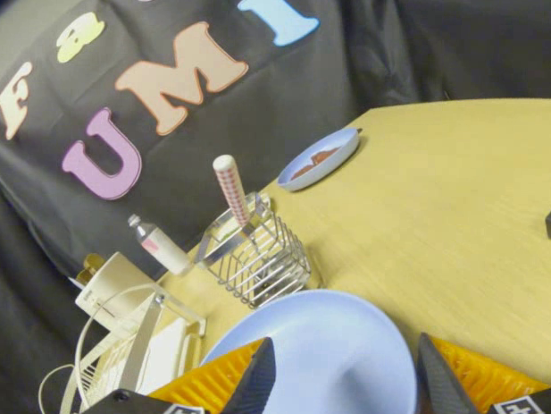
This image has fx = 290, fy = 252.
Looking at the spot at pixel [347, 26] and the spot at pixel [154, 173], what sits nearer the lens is the spot at pixel [347, 26].
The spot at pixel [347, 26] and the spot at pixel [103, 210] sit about 110.6cm from each other.
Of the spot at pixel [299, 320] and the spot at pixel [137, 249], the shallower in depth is the spot at pixel [299, 320].
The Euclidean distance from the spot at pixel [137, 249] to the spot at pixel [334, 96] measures 92.7cm.
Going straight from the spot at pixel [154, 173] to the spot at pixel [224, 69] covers 45.1cm.
